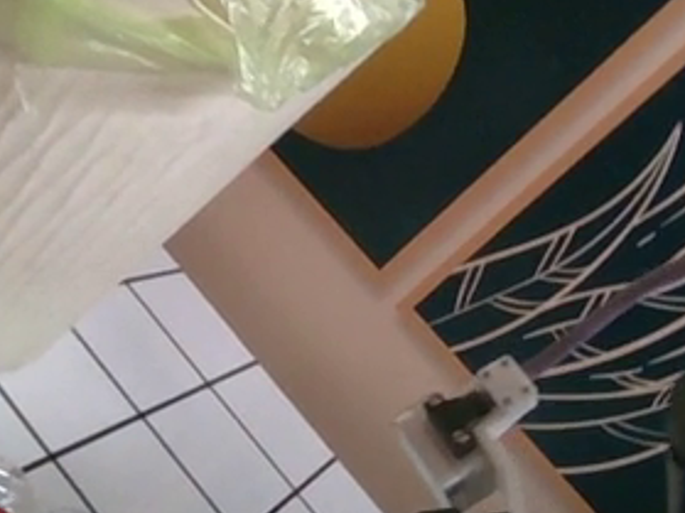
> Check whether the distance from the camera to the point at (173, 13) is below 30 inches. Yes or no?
Yes
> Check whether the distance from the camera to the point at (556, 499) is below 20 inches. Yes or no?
No
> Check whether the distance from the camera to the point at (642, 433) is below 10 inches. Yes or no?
No
